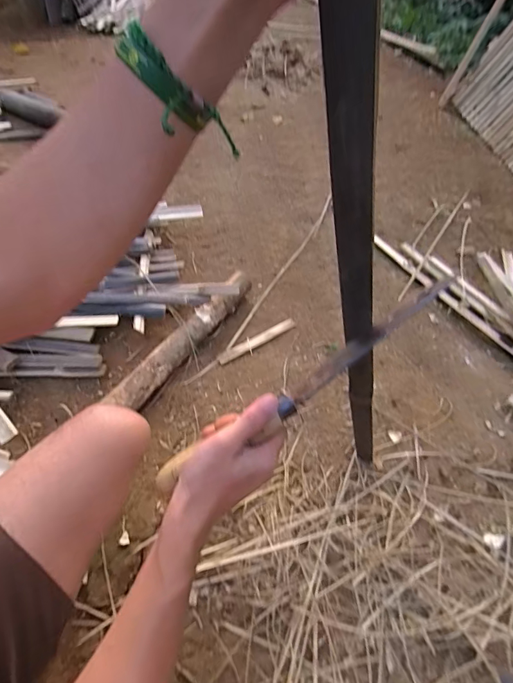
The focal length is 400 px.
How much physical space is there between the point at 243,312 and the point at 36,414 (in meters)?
0.559

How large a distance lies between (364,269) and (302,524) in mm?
528

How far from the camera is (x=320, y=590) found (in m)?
0.678

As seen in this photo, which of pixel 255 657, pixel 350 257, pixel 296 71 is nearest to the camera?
pixel 350 257

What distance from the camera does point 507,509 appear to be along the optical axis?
2.657 ft

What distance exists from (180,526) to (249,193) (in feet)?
4.597

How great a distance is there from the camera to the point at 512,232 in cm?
155.6

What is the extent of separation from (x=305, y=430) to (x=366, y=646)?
392mm

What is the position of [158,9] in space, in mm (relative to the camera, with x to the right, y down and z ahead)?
(-52, -177, 216)

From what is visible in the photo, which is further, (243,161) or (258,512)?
(243,161)

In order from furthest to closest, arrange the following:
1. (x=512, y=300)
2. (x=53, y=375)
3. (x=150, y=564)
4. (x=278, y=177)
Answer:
(x=278, y=177) → (x=512, y=300) → (x=53, y=375) → (x=150, y=564)

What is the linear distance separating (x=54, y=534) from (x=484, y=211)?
180.3 centimetres

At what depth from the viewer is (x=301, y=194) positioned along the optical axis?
5.130 feet

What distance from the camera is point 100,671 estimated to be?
0.304 m

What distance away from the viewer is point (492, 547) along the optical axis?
771mm

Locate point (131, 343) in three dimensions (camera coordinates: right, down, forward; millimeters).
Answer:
(-311, 4, 1009)

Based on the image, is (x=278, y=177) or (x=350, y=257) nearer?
(x=350, y=257)

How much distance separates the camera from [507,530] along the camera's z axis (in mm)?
793

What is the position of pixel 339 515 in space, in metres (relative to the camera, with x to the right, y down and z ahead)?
(0.159, 0.334, 0.779)

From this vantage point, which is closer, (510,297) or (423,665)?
(423,665)

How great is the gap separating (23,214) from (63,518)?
0.354 m

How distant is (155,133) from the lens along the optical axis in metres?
0.234

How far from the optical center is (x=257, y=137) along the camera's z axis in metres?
1.891
